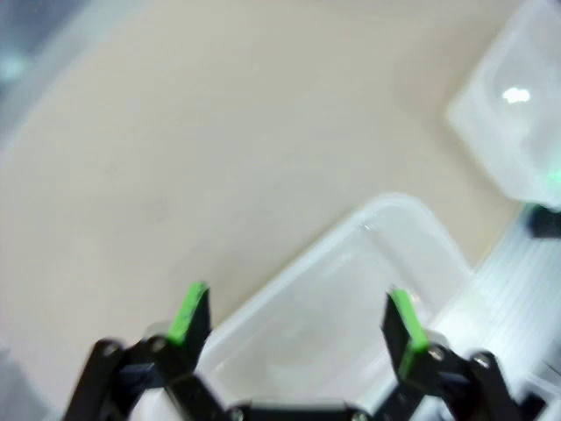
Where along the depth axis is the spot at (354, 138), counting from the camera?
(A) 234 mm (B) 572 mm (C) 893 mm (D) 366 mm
(D)
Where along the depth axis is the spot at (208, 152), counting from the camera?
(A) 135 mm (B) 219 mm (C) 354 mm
(C)
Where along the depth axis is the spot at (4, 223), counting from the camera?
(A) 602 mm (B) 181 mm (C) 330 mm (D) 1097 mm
(C)
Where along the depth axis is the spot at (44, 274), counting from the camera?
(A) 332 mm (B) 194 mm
(A)
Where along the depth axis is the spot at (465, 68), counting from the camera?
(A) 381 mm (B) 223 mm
(A)
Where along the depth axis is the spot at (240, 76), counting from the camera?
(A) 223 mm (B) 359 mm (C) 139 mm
(B)
